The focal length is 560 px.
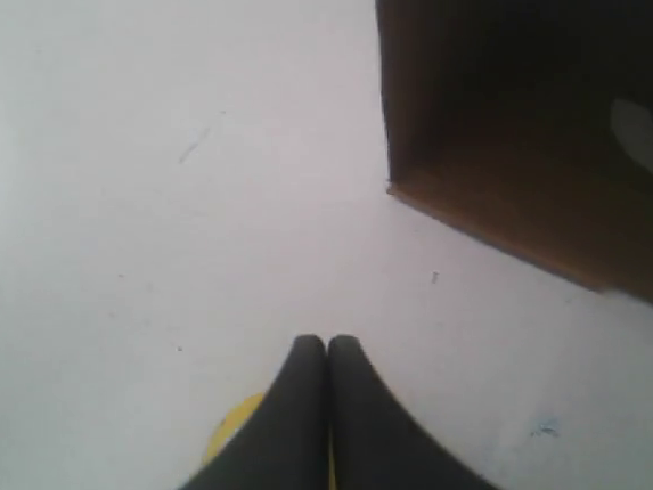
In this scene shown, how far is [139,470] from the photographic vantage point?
0.212m

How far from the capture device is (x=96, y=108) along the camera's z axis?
0.301 m

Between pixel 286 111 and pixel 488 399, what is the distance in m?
0.167

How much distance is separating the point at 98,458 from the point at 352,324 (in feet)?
0.361

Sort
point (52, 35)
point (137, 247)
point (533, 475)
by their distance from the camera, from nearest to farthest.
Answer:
point (533, 475), point (137, 247), point (52, 35)

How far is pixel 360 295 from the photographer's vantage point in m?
0.238

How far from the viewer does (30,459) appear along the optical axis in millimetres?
218

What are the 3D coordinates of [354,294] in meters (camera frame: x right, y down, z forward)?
(0.012, 0.021, 0.239)

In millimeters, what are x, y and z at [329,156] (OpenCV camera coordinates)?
(2, -43, 270)

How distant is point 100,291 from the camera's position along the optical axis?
0.252 meters

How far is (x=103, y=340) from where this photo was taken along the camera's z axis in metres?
0.241

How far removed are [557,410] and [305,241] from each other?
120 mm

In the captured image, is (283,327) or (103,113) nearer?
(283,327)

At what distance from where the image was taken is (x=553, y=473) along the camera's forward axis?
199mm

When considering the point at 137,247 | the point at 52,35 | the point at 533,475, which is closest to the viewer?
the point at 533,475

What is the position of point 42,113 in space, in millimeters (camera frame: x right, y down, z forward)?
(-154, -72, 303)

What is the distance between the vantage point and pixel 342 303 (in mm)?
237

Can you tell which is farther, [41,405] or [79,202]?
[79,202]

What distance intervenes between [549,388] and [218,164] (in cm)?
17.6

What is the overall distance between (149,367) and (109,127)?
0.134 meters

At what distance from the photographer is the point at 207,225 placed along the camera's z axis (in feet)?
0.858

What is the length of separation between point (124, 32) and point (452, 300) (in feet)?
0.814
